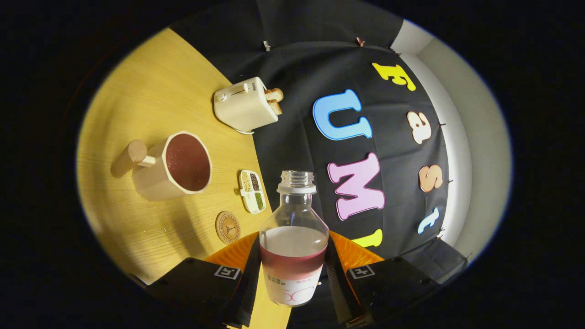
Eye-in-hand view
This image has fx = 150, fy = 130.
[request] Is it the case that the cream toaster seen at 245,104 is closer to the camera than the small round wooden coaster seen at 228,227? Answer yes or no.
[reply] no
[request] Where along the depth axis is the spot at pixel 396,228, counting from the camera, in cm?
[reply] 73 centimeters
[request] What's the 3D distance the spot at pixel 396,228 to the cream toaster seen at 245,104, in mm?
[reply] 1076 millimeters
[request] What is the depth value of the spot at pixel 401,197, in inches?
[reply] 29 inches
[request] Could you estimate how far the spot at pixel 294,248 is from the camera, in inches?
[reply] 4 inches
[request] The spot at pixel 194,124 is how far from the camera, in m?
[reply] 0.27 meters
